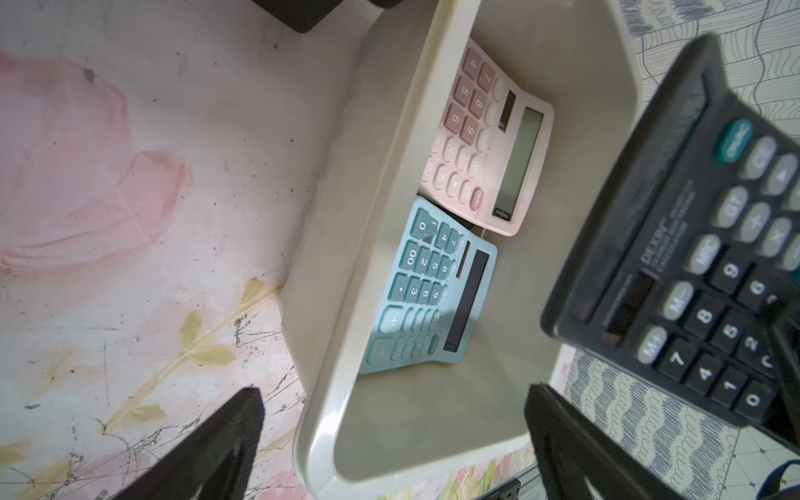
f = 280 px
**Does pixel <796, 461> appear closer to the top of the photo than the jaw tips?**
Nope

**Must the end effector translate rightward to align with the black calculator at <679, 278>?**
Yep

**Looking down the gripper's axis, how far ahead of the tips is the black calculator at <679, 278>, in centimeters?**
4

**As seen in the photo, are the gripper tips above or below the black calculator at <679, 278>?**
Below

